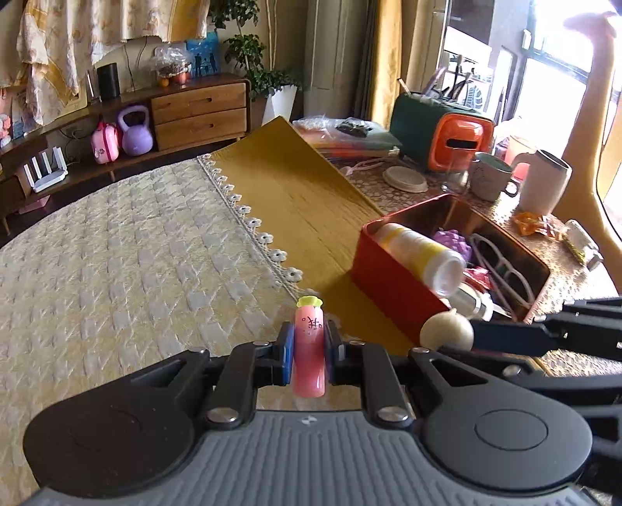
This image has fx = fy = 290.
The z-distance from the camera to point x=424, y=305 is 23.3cm.
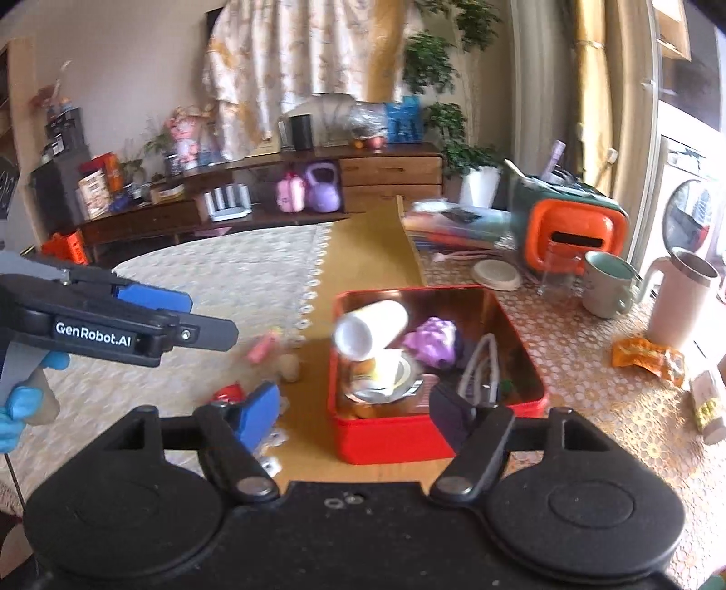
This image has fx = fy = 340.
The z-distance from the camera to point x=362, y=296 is 38.4cm.
